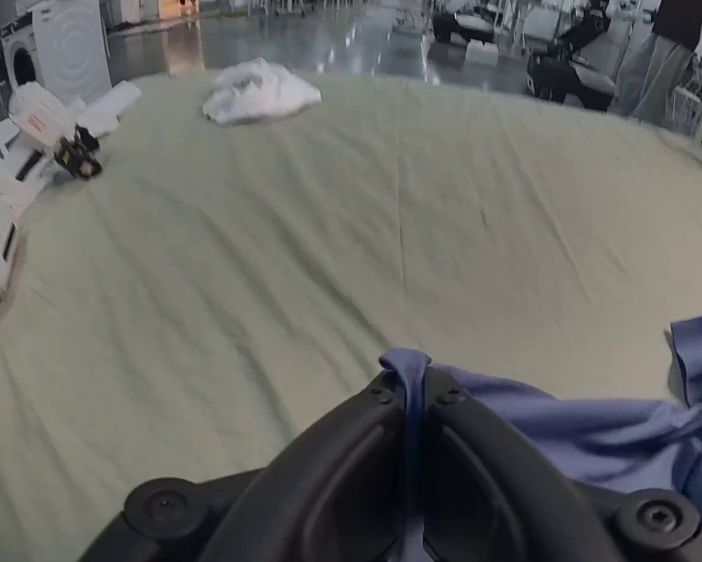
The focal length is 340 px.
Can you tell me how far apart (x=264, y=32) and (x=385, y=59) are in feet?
6.239

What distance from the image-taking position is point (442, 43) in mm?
3085

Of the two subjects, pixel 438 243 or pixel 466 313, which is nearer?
pixel 466 313

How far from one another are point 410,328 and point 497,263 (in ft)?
0.438

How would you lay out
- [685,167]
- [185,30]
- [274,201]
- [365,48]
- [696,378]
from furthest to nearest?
[185,30] → [365,48] → [685,167] → [274,201] → [696,378]

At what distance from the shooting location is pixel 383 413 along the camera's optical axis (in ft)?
0.294

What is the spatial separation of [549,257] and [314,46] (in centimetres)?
344.1

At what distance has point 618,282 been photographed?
1.073ft

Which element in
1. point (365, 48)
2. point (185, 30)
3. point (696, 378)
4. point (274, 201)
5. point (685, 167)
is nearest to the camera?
point (696, 378)

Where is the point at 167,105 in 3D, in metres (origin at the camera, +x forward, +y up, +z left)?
(0.644, 0.367, 0.432)

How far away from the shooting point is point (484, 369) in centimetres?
27.4

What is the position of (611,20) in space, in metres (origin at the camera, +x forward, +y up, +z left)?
(1.415, 1.815, -1.777)

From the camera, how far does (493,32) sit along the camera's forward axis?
2760 mm

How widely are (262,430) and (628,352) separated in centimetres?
34.7

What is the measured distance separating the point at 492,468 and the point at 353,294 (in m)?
0.265

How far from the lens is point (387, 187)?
44.1 centimetres

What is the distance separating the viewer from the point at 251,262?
1.158ft

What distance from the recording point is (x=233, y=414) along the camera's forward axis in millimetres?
253

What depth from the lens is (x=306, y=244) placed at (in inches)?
14.56

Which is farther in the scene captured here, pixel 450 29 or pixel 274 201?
pixel 450 29

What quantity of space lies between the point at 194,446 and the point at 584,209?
0.552 m

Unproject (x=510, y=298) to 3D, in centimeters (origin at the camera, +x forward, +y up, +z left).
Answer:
(32.1, -2.1, -15.8)

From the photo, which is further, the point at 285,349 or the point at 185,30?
the point at 185,30
